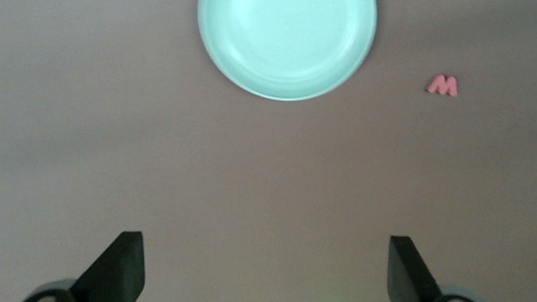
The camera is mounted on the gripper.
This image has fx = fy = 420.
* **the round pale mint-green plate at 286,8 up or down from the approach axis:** up
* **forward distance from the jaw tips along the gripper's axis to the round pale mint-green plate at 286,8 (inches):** 13.3
